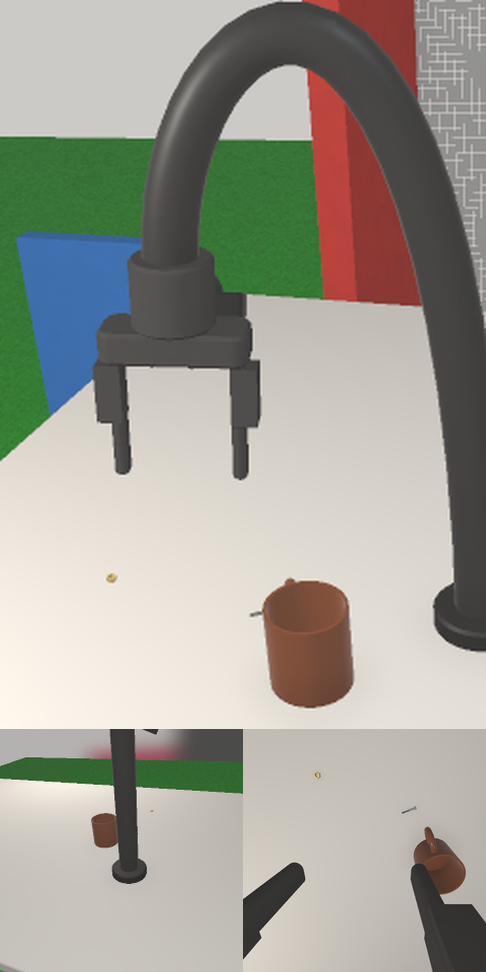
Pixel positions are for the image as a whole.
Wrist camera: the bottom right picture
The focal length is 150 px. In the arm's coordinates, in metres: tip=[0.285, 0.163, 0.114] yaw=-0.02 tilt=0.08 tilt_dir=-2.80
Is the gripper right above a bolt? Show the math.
Bolt: at (409, 810)
Spot straight below the gripper: (380, 824)
Error right in the picture ~ 0.055 m
Error up in the picture ~ 0.031 m
Picture right, in the arm's axes = (cos(yaw), sin(yaw)) = (cos(-0.02), sin(-0.02)) = (1.000, -0.020)
Picture up, in the arm's axes = (-sin(yaw), cos(yaw)) = (0.020, 1.000)
Move = error right * picture right + error up * picture up = 0.055 * (1.000, -0.020) + 0.031 * (0.020, 1.000) = (0.056, 0.030) m
Goal = tip + move = (0.285, 0.163) + (0.056, 0.030) = (0.341, 0.193) m
Distance to move = sqrt(0.056**2 + 0.030**2) = 0.064 m
Lined up (within 0.02 m)? 0.064 >= 0.02, so no
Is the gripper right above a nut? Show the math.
Nut: at (315, 775)
Spot straight below the gripper: (380, 824)
Error right in the picture ~ -0.118 m
Error up in the picture ~ 0.089 m
Picture right, in the arm's axes = (cos(yaw), sin(yaw)) = (cos(-0.02), sin(-0.02)) = (1.000, -0.020)
Picture up, in the arm's axes = (-sin(yaw), cos(yaw)) = (0.020, 1.000)
Move = error right * picture right + error up * picture up = -0.118 * (1.000, -0.020) + 0.089 * (0.020, 1.000) = (-0.116, 0.091) m
Goal = tip + move = (0.285, 0.163) + (-0.116, 0.091) = (0.169, 0.254) m
Distance to move = sqrt((-0.116)**2 + 0.091**2) = 0.147 m
Lined up (within 0.02 m)? 0.147 >= 0.02, so no
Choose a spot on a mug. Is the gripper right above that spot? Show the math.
Mug: at (439, 867)
Spot straight below the gripper: (380, 824)
Error right in the picture ~ 0.130 m
Error up in the picture ~ -0.087 m
Picture right, in the arm's axes = (cos(yaw), sin(yaw)) = (cos(-0.02), sin(-0.02)) = (1.000, -0.020)
Picture up, in the arm's axes = (-sin(yaw), cos(yaw)) = (0.020, 1.000)
Move = error right * picture right + error up * picture up = 0.130 * (1.000, -0.020) + (-0.087) * (0.020, 1.000) = (0.128, -0.090) m
Goal = tip + move = (0.285, 0.163) + (0.128, -0.090) = (0.413, 0.073) m
Distance to move = sqrt(0.128**2 + (-0.090)**2) = 0.156 m
Lined up (within 0.02 m)? 0.156 >= 0.02, so no
